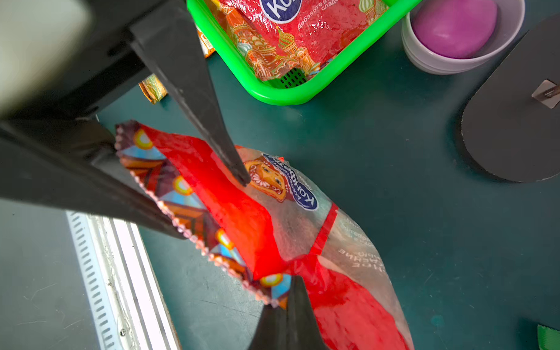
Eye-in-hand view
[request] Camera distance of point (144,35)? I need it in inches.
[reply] Looks like 2.8 in.
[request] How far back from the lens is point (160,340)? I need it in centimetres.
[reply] I'd estimate 32.6 cm.
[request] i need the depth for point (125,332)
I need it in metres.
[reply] 0.338 m, roughly.
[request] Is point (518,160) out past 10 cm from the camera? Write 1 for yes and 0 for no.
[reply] 1
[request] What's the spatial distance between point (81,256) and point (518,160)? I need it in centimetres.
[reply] My estimate is 67.7 cm.
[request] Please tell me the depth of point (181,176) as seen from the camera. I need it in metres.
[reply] It's 0.090 m away.
